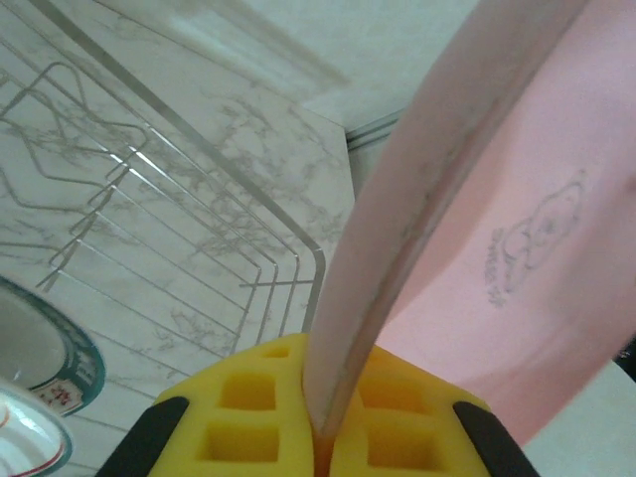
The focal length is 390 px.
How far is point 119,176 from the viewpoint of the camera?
15.12 inches

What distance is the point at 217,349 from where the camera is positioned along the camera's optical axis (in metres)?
0.43

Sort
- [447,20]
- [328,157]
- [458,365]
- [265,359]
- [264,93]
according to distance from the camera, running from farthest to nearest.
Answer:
[328,157], [264,93], [447,20], [458,365], [265,359]

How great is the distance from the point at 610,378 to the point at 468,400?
63.9cm

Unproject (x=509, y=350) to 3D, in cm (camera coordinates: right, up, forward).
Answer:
(7.8, -4.6, 15.6)

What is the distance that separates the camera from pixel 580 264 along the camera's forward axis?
15.1 cm

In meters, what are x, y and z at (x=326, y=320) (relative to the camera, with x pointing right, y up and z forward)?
(0.002, -0.013, 0.061)

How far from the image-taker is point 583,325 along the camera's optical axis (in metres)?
0.17

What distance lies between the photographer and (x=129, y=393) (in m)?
0.35

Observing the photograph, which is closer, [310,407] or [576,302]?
[310,407]

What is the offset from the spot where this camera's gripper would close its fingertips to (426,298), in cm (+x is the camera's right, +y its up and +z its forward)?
(3.1, 1.2, 1.6)

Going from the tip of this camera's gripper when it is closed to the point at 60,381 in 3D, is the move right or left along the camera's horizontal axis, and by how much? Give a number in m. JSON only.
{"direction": "left", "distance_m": 0.122}

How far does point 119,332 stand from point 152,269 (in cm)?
6.8

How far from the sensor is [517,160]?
0.315ft

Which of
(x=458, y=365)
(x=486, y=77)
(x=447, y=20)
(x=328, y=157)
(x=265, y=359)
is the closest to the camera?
(x=486, y=77)

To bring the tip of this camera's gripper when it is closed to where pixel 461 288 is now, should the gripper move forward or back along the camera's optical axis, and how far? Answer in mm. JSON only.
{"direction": "forward", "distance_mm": 23}

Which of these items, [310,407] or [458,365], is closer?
[310,407]

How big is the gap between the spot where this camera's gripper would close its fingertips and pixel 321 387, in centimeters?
3.7

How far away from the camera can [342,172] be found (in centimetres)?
74.4

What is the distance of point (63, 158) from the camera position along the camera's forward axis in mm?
348

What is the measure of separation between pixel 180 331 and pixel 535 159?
382mm

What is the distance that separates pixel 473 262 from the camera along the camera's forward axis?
0.11 m

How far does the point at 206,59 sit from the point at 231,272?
28.8 centimetres

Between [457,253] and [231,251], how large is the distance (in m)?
0.40

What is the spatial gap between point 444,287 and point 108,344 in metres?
0.33

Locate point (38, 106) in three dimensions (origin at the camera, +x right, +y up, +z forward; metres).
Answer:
(-0.246, 0.115, 0.340)

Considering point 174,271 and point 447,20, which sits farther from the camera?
point 447,20
